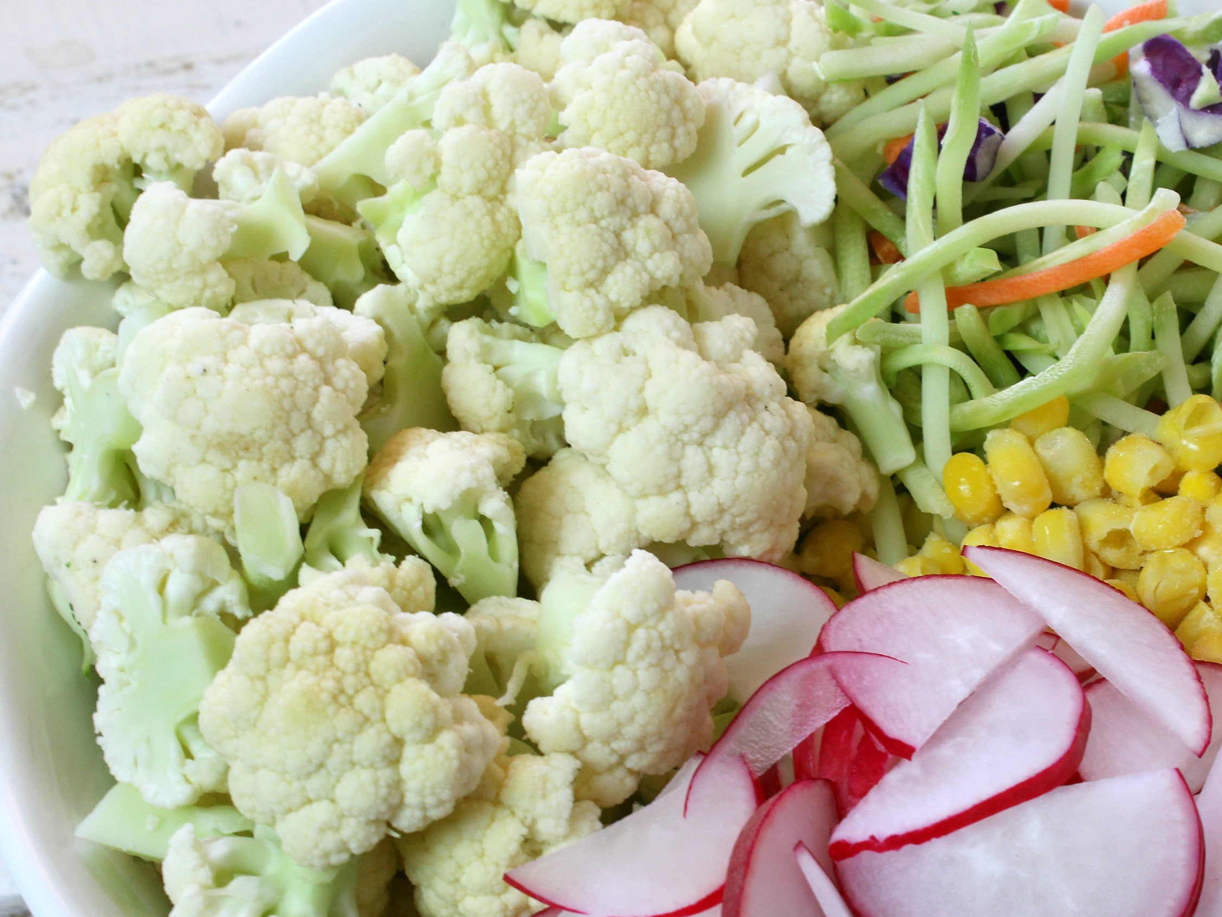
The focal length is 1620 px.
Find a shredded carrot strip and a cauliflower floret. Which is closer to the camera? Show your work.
Shredded carrot strip: pixel (1066, 272), depth ≈ 22.5 cm
Cauliflower floret: pixel (251, 401), depth ≈ 18.5 cm
Depths: 18.5 < 22.5
Answer: cauliflower floret
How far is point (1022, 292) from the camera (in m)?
0.228
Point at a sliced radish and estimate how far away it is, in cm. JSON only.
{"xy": [1040, 893], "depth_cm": 18.1}
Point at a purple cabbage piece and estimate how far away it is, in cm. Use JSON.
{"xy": [971, 171], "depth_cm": 23.7}
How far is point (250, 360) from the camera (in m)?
0.188
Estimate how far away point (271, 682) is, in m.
0.175
